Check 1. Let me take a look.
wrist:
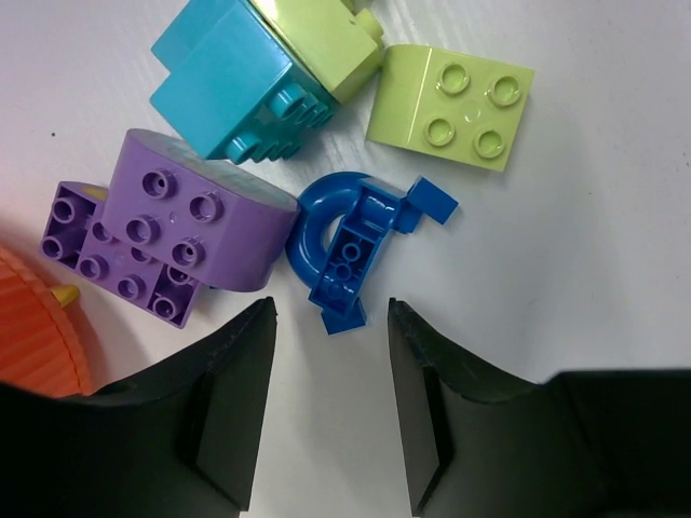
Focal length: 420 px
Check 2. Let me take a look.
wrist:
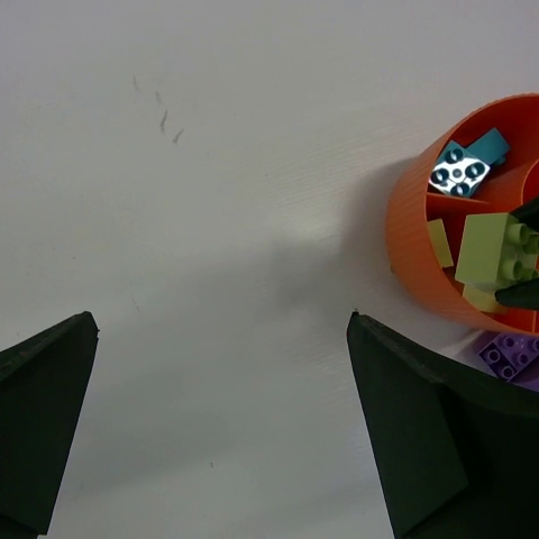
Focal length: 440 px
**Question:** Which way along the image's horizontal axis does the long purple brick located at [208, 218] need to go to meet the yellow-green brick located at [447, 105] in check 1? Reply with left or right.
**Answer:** right

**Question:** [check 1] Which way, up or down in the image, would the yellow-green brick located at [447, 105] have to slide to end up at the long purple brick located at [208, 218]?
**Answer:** down

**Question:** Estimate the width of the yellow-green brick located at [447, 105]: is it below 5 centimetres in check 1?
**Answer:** yes

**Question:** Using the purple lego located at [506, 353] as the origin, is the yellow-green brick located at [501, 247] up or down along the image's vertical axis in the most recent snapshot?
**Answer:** up

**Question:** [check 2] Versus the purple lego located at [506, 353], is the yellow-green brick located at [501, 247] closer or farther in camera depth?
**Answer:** closer

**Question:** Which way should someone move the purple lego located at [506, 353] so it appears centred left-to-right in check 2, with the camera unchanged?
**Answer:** left

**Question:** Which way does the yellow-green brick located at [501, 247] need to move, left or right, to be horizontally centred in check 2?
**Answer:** left

